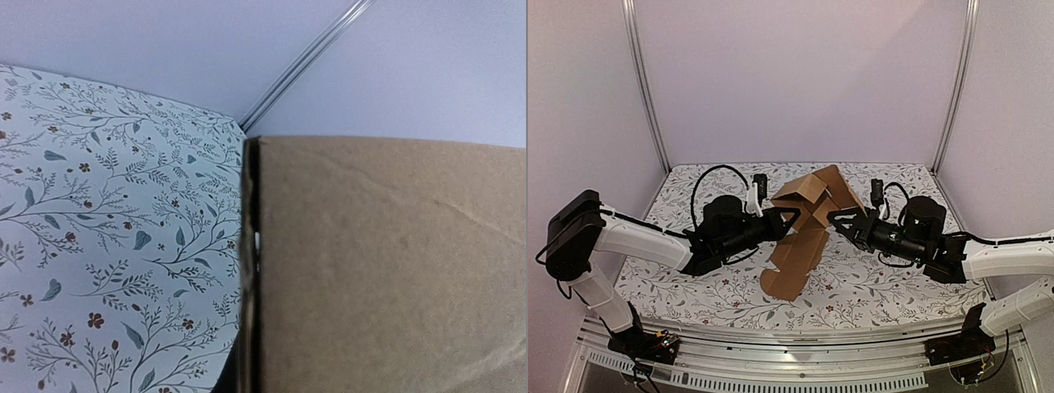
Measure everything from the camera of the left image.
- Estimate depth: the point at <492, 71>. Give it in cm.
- The point at <492, 71> sits about 46.3 cm away.
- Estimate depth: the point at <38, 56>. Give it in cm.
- The point at <38, 56> sits about 33.6 cm away.
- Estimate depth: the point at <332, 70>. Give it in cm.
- The point at <332, 70> sits about 70.9 cm away.
